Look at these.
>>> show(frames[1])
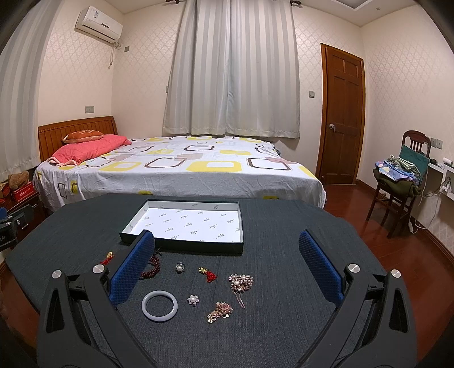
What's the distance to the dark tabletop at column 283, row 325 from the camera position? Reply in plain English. Roughly 21.5 centimeters from the viewpoint.
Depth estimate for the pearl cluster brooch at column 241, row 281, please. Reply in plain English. The camera is 30.8 centimeters from the pearl cluster brooch at column 241, row 281.
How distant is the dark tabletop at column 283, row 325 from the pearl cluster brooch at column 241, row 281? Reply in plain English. approx 12.6 centimeters
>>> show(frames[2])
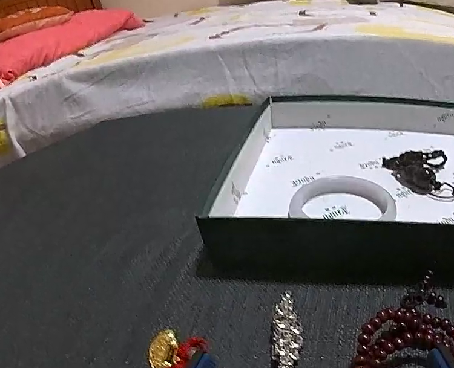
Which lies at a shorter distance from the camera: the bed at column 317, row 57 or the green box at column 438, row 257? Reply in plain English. The nearer one is the green box.
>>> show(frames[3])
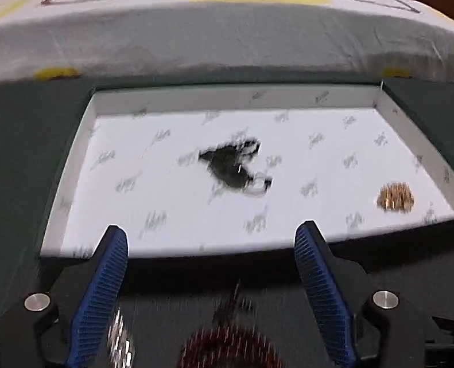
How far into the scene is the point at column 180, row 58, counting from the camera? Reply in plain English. Depth: 50.2 centimeters.
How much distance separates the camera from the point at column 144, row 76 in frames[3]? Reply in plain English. Roughly 49.0 centimeters from the viewpoint.
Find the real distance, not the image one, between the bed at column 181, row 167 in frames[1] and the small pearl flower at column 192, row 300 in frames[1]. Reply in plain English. Roughly 66.4 centimeters in a straight line.
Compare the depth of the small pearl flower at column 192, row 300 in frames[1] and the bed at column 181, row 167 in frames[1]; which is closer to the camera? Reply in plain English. The small pearl flower is closest.
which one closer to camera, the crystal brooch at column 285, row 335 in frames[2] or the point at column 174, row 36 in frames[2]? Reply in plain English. The crystal brooch at column 285, row 335 in frames[2], by the look of it.
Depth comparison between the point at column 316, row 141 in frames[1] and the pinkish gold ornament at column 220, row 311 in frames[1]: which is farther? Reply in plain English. I'd go with the point at column 316, row 141 in frames[1].
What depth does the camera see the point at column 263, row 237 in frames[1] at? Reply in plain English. That's 46.9 centimeters.
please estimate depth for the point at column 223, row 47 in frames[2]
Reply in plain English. The point at column 223, row 47 in frames[2] sits about 56.8 centimeters away.
